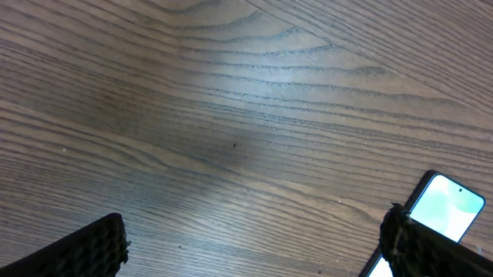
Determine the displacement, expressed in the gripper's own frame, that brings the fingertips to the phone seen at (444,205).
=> 0.194 m to the right, 0.093 m down and 0.120 m forward
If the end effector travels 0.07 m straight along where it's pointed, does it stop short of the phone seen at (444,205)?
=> yep
